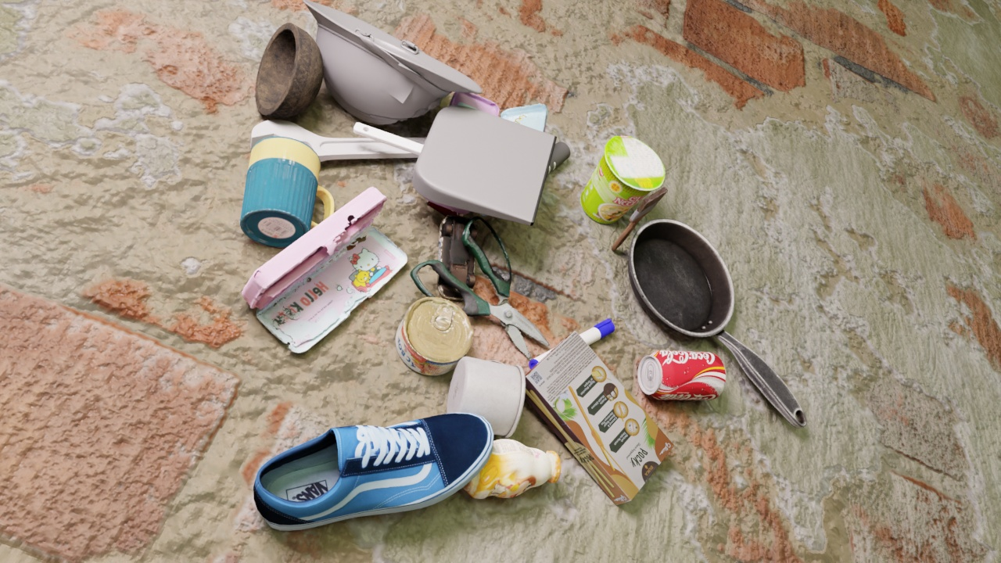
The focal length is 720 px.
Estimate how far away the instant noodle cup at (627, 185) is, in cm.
106.1
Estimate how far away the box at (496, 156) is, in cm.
99.0
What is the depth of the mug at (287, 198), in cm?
85.9
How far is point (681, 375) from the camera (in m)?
0.92
